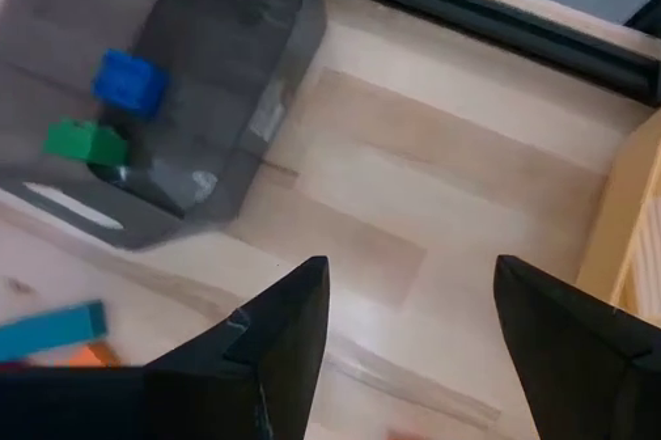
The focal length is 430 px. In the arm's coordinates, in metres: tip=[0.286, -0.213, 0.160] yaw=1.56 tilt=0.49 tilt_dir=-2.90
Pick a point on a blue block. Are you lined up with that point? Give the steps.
Blue block: pixel (67, 326)
Going straight down, the gripper lands at: (433, 265)
Gap right in the image ≈ -0.238 m
Gap up in the image ≈ -0.041 m
Image right, in the arm's axes = (cos(yaw), sin(yaw)) = (cos(1.56), sin(1.56)) = (0.011, 1.000)
Image up, in the arm's axes = (-sin(yaw), cos(yaw)) = (-1.000, 0.011)
Move = gap right × image right + gap up × image up = -0.238 × (0.011, 1.000) + (-0.041) × (-1.000, 0.011) = (0.038, -0.238) m
Target = tip + move = (0.286, -0.213) + (0.038, -0.238) = (0.324, -0.451) m
Distance to move = √(0.038² + (-0.238)²) = 0.241 m
Lined up (within 0.02 m)? 0.241 ≥ 0.02, so no
